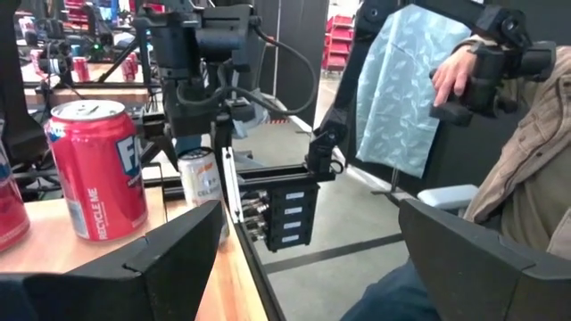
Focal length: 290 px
- how long is the thing, the red can at pixel (90,126)
(in centimeters)
- The longest visible dimension of the red can at pixel (90,126) is 12.7 centimetres.
